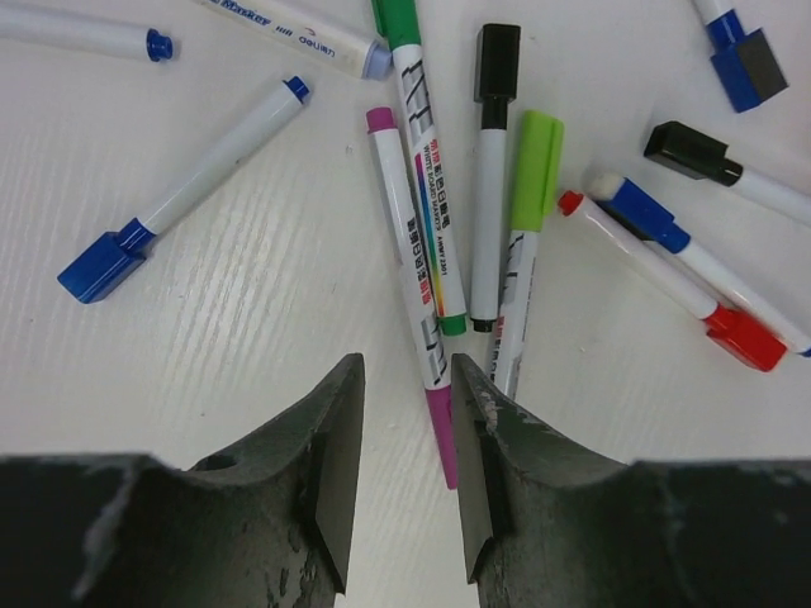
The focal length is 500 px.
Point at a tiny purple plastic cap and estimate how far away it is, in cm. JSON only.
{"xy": [437, 398], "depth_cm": 17.9}
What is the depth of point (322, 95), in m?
0.169
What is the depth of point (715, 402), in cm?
19.7
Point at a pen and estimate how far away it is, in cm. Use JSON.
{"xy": [117, 253], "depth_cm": 16.1}
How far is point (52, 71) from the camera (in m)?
0.161
